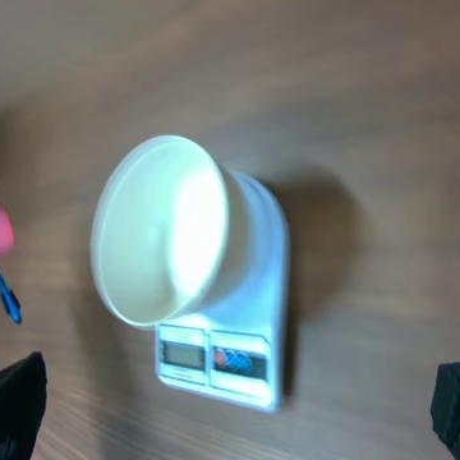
### my fingertips and the scale near (220, 344), less than 60 cm apart? Answer yes or no.
Yes

